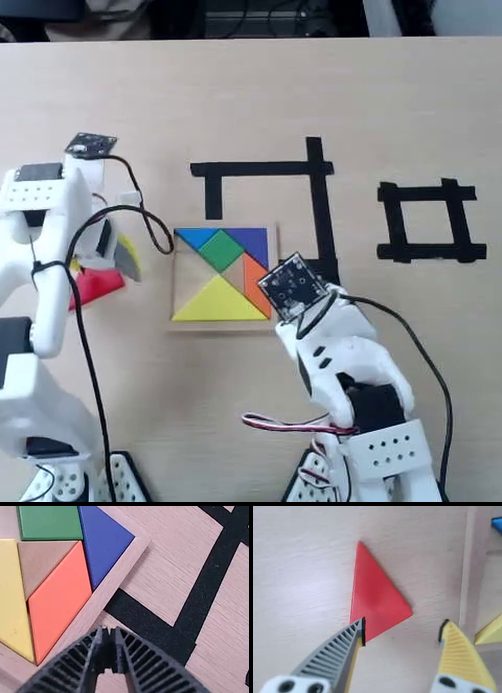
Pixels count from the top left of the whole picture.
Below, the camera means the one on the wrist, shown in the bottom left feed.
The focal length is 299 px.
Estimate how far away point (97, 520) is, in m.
0.193
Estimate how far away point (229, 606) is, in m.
0.220
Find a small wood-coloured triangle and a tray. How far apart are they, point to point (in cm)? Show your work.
Small wood-coloured triangle: pixel (44, 562), depth: about 17.0 cm
Tray: pixel (124, 569), depth: about 18.9 cm
Difference across the image: about 4.5 cm
Depth difference = 18.9 - 17.0 = 1.9 cm
Distance = sqrt(difference across the image^2 + depth difference^2) = sqrt(4.5^2 + 1.9^2) = 4.9 cm
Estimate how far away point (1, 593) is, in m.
0.156
